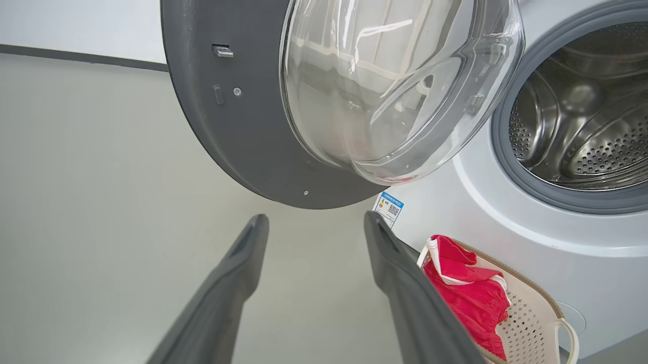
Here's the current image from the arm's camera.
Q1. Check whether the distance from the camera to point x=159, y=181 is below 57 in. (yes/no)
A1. yes

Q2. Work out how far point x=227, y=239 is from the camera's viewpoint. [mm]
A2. 605 mm

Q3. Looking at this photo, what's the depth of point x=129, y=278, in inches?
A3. 19.3 in

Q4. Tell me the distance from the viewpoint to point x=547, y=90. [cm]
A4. 61.0 cm

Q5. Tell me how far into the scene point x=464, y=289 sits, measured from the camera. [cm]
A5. 48.9 cm

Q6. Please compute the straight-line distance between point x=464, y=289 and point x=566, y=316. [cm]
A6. 22.2 cm

